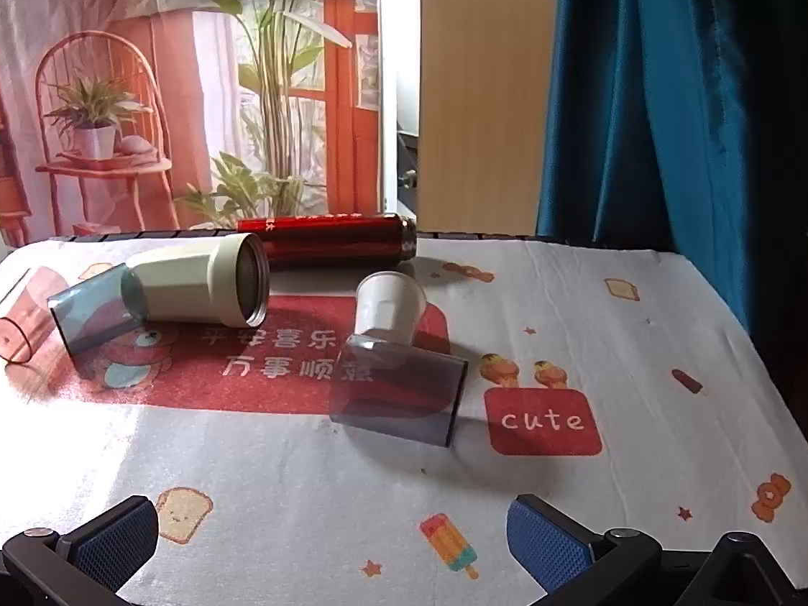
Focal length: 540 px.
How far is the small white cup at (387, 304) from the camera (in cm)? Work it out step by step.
Actual size ≈ 6.1 cm
Opposite edges: (355, 298), (424, 313)
Apparent size = √((424 - 355)² + (313 - 298)²) = 71 px
Distance from the camera = focal length · actual size / apparent size = 540 · 6.1 / 71 = 46.4 cm
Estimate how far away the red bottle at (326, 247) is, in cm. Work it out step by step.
Actual size ≈ 5.8 cm
Opposite edges: (325, 216), (327, 267)
Apparent size = √((327 - 325)² + (267 - 216)²) = 51 px
Distance from the camera = focal length · actual size / apparent size = 540 · 5.8 / 51 = 61.4 cm
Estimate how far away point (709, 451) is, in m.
0.370
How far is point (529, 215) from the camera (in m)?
0.773
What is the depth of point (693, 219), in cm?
53.9
